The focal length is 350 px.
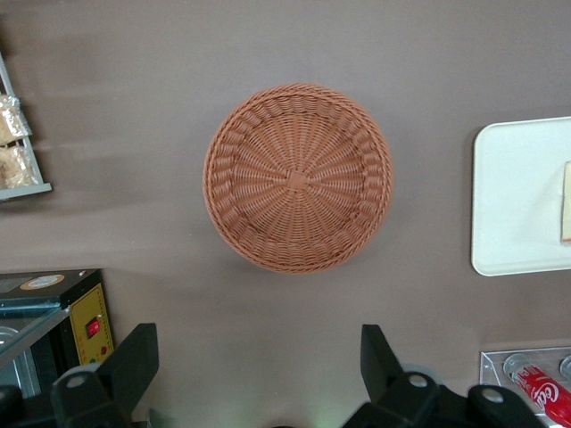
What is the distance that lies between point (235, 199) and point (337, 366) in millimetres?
378

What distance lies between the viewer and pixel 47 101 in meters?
0.562

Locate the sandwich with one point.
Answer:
(566, 203)

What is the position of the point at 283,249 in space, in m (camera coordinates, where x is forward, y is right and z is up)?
(0.590, -0.008, -0.052)

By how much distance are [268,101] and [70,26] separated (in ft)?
1.107

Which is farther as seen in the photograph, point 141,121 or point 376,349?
point 141,121

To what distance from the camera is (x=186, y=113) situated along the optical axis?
22.28 inches

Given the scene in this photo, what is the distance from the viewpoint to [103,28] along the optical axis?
539 mm

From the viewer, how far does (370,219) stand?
0.553 m

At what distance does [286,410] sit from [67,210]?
55.9 cm

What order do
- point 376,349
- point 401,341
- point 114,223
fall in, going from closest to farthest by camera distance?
point 376,349, point 114,223, point 401,341

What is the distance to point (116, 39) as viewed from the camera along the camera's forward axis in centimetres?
54.2

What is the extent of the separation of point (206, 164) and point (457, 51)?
0.433 m

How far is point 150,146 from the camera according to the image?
0.578 meters

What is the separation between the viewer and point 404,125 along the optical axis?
56.9 cm

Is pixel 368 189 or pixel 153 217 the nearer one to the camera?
pixel 368 189

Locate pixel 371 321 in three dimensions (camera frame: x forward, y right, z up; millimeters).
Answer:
(646, 156, -192)

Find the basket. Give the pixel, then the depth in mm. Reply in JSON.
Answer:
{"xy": [297, 176], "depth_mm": 574}

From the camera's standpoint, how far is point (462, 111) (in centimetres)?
56.4
